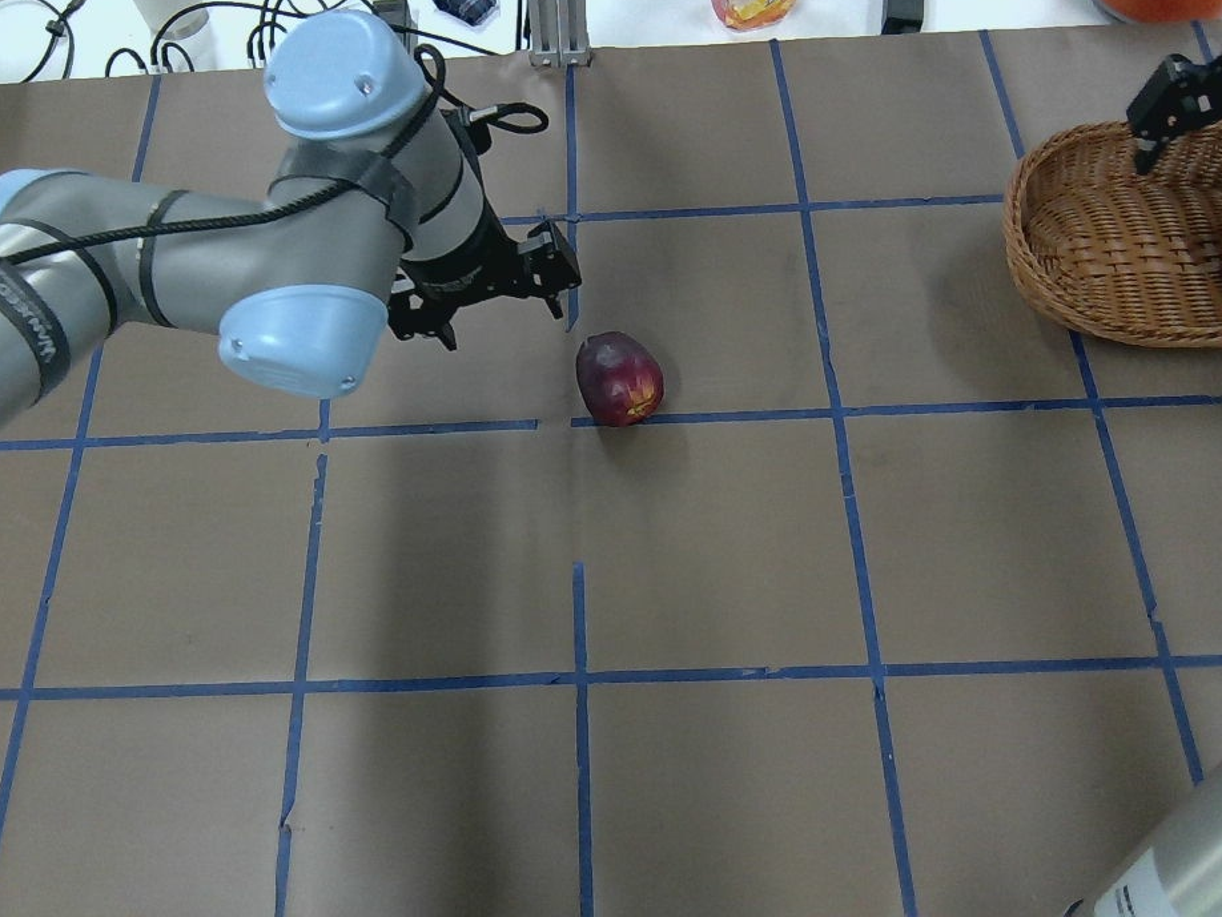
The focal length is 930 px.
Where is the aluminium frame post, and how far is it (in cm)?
(557, 15), 100.1 cm
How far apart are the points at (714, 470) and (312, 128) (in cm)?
50.8
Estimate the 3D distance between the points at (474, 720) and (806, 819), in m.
0.275
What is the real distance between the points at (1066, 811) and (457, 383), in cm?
62.9
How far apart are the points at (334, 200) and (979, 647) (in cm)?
63.1
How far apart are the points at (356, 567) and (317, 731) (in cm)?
14.3
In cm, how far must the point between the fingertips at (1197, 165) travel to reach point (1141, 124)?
9.0
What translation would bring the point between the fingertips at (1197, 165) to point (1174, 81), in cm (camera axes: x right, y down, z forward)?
-7.5, -3.6, -8.4
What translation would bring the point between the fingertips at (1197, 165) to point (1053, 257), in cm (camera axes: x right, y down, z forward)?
-3.4, 4.5, 15.3
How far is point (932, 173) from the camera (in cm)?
98.2
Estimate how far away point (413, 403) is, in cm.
90.3
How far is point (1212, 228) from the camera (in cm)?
91.3
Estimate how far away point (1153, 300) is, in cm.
88.8
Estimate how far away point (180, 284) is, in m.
0.470
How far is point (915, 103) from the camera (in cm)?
102.0
